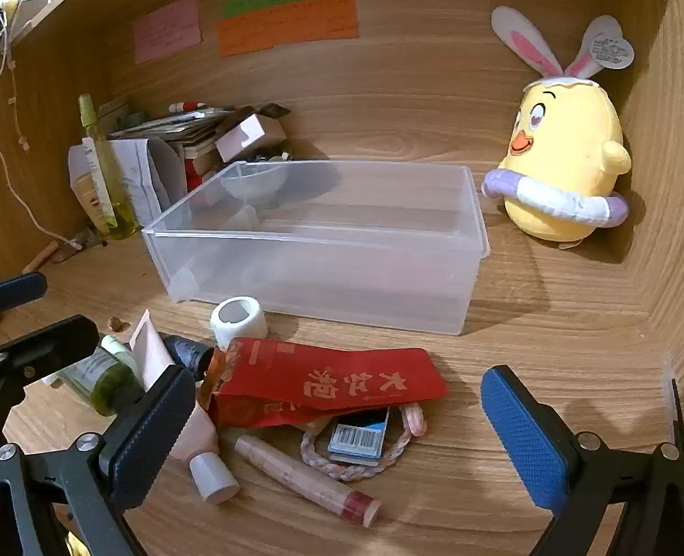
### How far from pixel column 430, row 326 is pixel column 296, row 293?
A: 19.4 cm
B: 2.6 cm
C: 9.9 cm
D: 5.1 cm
C: 9.9 cm

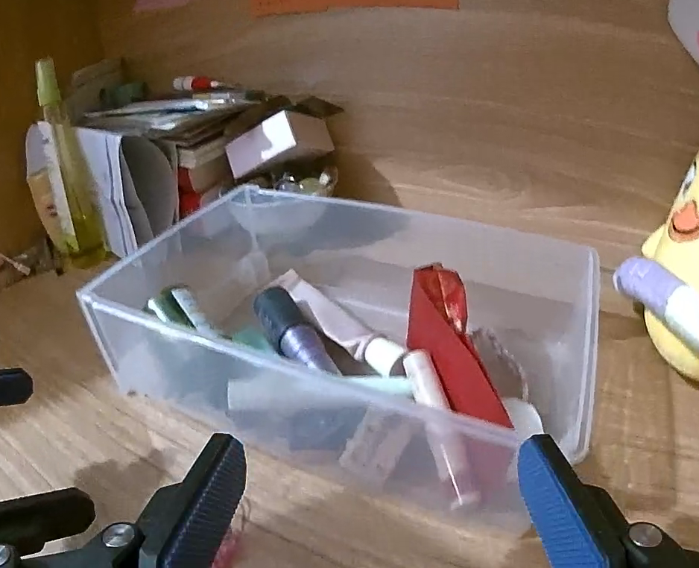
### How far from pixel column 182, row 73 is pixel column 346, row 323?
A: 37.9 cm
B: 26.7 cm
A: 37.9 cm

